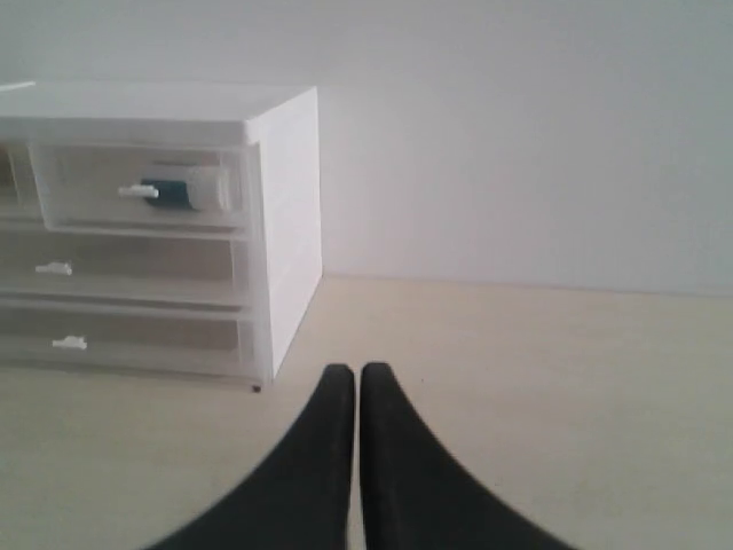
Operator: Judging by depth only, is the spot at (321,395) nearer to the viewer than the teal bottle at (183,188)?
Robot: yes
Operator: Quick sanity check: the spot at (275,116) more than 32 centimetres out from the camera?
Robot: yes
